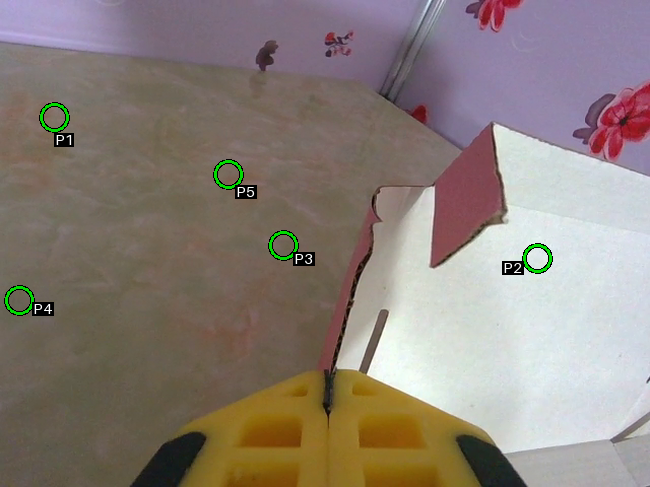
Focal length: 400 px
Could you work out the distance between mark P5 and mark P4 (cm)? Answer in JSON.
{"result_cm": 17.7}
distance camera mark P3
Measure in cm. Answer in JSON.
{"result_cm": 28.0}
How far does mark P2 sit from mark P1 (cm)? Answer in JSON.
{"result_cm": 33.1}
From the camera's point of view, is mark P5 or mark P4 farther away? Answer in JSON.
{"result": "mark P5"}
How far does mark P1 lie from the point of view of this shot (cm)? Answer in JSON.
{"result_cm": 29.3}
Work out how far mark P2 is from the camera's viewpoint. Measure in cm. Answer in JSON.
{"result_cm": 14.4}
